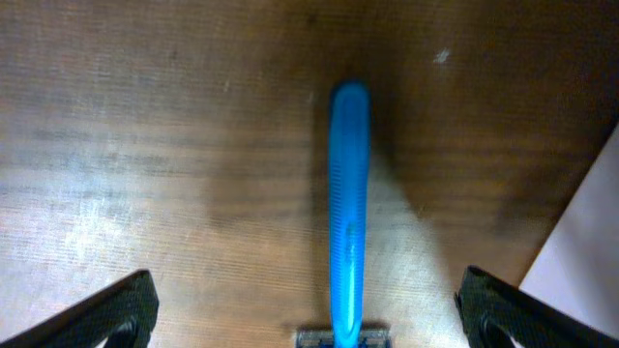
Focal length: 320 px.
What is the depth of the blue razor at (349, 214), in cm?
9.8
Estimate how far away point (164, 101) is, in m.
0.09
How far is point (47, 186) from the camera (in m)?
0.10
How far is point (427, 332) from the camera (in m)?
0.13
